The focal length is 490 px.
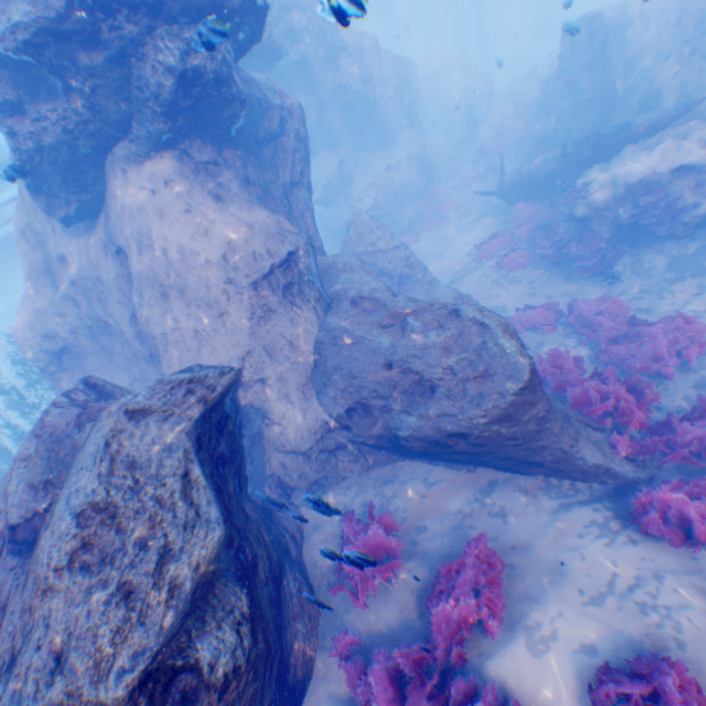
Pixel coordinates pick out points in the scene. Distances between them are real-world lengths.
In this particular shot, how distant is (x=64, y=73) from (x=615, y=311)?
1353 centimetres

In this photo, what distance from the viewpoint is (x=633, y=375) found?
9314 mm

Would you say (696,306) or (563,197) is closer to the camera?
(696,306)

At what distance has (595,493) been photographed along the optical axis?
7.73 metres

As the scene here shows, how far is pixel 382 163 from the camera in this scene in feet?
81.9

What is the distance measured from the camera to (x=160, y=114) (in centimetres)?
952

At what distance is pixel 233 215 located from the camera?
10.0 metres

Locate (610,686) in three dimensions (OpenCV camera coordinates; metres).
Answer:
(2.34, 3.04, 4.83)

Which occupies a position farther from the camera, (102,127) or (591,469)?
(102,127)

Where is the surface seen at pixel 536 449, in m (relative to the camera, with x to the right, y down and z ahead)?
(2.85, 1.49, 7.96)

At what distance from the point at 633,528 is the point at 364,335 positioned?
16.1 feet

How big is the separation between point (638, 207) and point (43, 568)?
15.7m

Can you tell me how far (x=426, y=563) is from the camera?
23.0ft

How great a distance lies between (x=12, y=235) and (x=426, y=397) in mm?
31460

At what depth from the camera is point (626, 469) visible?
7.79m

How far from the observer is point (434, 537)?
7534 mm

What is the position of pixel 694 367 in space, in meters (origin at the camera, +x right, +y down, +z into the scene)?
(6.53, 0.24, 9.87)

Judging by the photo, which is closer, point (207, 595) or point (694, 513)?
point (207, 595)

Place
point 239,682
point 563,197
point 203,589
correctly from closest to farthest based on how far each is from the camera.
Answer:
point 239,682 → point 203,589 → point 563,197

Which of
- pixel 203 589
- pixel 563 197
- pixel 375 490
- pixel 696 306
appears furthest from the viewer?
pixel 563 197

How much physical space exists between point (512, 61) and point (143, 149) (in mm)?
55015

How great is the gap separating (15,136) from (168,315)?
5.20 metres

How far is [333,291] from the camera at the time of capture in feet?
36.0
